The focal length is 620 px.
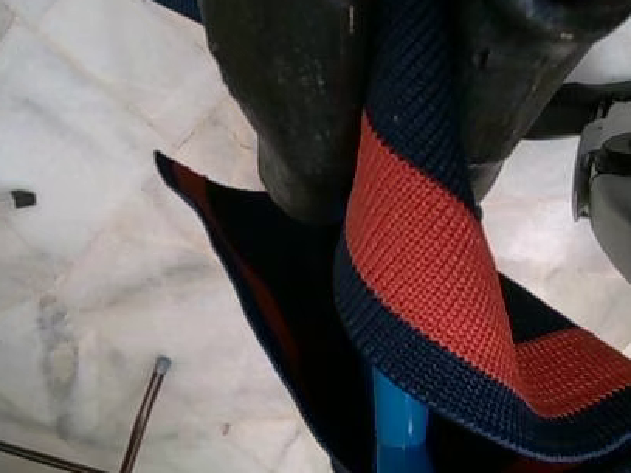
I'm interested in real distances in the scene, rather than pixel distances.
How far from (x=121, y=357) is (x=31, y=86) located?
49.4 cm

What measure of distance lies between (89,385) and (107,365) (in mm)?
72

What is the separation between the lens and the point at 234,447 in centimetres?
119.4

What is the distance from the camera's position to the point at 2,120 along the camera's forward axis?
0.955 meters

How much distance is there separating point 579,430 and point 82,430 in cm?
132.2

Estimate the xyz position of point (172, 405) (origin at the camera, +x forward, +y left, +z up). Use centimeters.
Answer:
(116.7, 27.2, -32.3)

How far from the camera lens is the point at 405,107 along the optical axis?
0.190 ft

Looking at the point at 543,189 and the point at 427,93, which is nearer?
the point at 427,93

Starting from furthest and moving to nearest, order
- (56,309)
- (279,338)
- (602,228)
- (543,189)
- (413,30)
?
(56,309) → (543,189) → (602,228) → (279,338) → (413,30)

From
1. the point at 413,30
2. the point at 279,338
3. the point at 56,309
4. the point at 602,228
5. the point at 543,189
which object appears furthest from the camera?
the point at 56,309

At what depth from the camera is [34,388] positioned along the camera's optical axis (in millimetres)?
1202

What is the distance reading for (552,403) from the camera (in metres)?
0.073

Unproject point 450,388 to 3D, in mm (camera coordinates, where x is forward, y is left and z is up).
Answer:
(61, -13, -15)

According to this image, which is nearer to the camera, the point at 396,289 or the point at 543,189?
the point at 396,289

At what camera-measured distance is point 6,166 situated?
989 mm

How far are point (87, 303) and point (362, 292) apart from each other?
110.4 centimetres

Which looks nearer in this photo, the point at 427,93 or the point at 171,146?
the point at 427,93

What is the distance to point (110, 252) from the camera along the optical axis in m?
1.027

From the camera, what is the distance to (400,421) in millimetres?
84

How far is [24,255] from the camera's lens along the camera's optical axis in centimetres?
105.7

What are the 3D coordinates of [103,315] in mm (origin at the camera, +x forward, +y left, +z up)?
(1091, 376, -140)

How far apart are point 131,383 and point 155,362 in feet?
0.270

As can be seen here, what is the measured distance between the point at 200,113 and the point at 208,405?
1.831 ft
